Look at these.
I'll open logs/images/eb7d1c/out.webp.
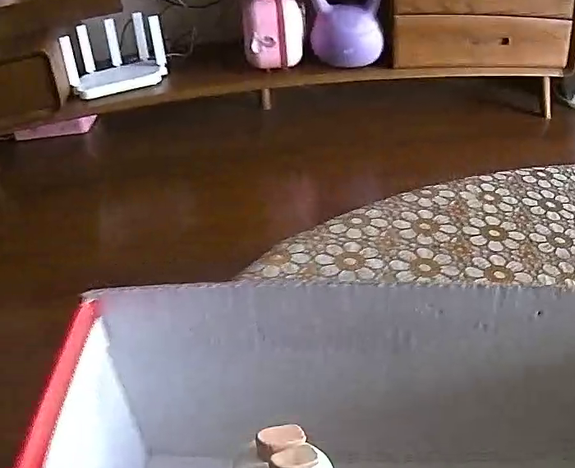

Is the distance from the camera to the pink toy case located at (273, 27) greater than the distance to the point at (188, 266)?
Yes.
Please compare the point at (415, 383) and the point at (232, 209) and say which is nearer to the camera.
The point at (415, 383).
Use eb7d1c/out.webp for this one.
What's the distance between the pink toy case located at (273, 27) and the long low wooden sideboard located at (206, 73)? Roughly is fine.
About 24 cm.
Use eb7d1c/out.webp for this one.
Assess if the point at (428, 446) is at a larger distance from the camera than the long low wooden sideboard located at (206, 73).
No.
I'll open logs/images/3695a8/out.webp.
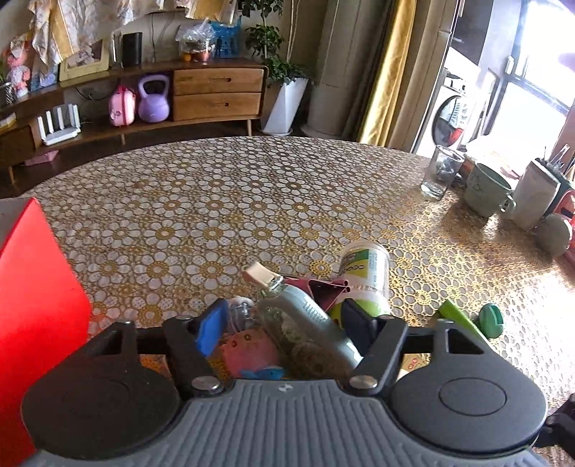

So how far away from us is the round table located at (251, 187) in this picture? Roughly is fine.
About 32 cm.
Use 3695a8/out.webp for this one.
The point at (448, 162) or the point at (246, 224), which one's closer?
The point at (246, 224).
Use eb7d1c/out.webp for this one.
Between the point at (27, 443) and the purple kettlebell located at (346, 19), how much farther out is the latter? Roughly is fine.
About 126 cm.
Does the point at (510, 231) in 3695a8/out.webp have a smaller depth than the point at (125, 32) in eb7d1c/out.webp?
Yes.
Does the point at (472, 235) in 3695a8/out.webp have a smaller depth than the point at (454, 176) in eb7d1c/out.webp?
Yes.
